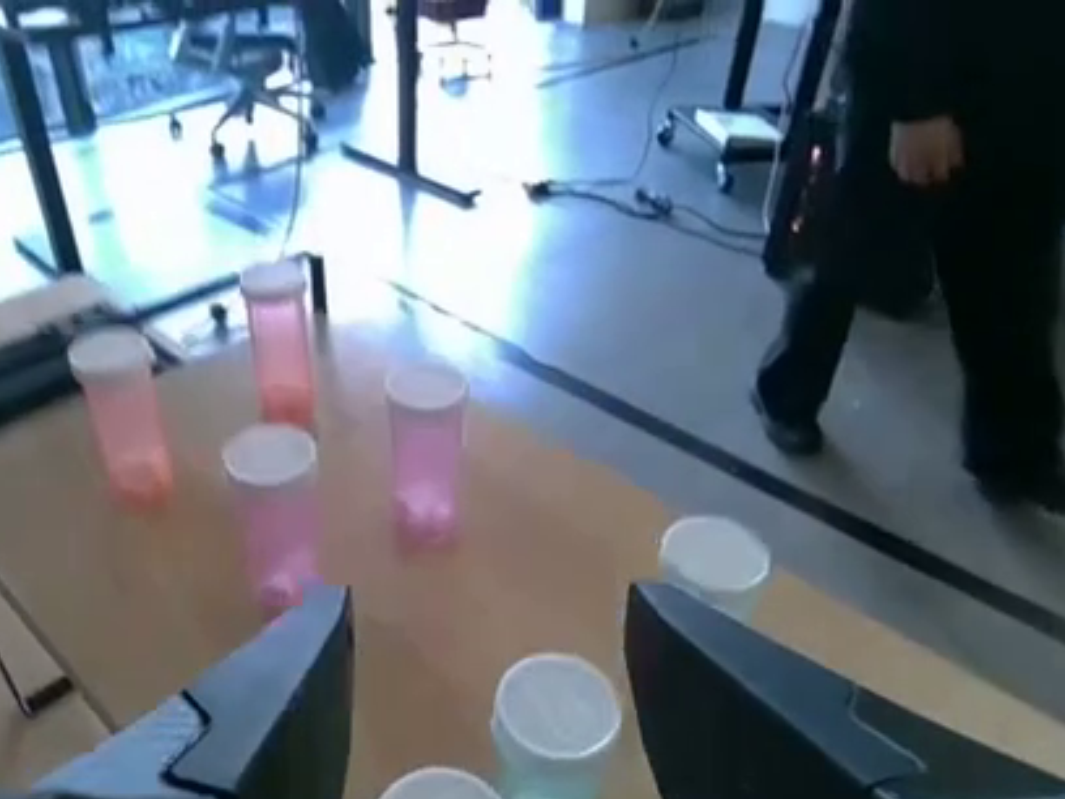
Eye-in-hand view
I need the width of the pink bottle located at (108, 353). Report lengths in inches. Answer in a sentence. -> For the pink bottle located at (108, 353), the width is 0.9 in.
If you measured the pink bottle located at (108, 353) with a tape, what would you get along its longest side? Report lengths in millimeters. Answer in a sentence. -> At its longest, the pink bottle located at (108, 353) measures roughly 68 mm.
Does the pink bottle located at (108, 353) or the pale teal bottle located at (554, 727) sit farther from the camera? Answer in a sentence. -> Between the pink bottle located at (108, 353) and the pale teal bottle located at (554, 727), the one lying at greater depth is the pink bottle.
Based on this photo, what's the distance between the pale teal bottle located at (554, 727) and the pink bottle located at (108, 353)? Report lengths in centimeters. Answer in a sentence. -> In the real scene, the pale teal bottle located at (554, 727) and the pink bottle located at (108, 353) are separated by 19.7 cm, point to point.
